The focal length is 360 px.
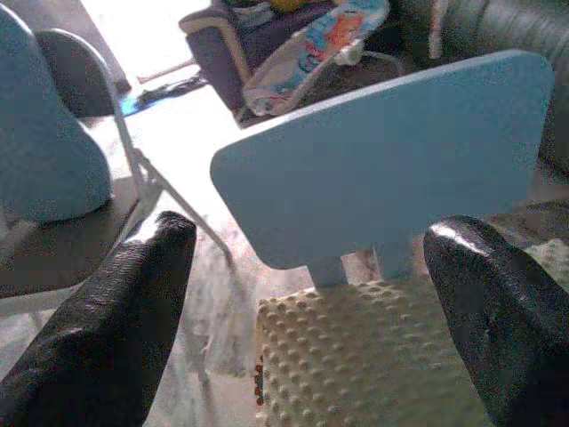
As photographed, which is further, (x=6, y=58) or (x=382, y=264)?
(x=6, y=58)

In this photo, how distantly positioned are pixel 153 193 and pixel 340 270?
0.55 m

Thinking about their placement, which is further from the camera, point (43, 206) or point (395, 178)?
point (43, 206)

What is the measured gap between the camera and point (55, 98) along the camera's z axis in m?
0.72

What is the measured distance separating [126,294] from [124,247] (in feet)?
0.05

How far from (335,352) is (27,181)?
2.530 feet

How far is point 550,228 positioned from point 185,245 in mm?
1099

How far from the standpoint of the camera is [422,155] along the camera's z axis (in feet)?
1.33

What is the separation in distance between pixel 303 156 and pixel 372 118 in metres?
0.08

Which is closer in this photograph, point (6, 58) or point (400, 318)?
point (400, 318)

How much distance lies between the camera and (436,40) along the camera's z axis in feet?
4.12

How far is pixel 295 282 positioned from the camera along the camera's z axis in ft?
3.40

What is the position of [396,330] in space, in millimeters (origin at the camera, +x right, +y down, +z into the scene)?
(127, 137, 423)

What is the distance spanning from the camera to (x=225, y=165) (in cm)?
39.9

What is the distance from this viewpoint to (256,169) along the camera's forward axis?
1.321 ft

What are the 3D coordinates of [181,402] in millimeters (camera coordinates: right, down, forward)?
(-262, 463, 883)

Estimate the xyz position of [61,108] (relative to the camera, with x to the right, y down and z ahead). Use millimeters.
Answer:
(-464, -214, 734)

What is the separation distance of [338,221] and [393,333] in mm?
146

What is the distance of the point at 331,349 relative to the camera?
429 mm

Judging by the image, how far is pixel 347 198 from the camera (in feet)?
1.40

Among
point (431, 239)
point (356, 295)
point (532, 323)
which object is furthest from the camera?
point (356, 295)

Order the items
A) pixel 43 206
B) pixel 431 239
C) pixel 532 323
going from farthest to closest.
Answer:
pixel 43 206 → pixel 431 239 → pixel 532 323

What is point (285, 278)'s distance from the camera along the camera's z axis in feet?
3.45
